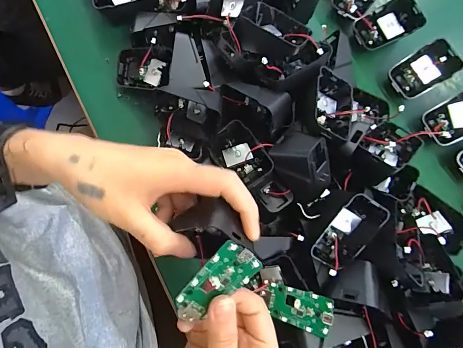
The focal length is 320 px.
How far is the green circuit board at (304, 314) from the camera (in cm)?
29.0
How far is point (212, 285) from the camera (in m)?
0.213
